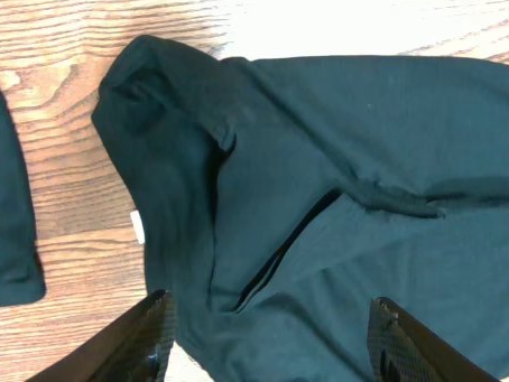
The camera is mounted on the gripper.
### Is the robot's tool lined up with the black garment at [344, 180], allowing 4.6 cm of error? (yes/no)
No.

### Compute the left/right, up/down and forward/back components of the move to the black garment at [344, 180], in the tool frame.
5.5 cm right; 5.4 cm down; 18.8 cm forward.

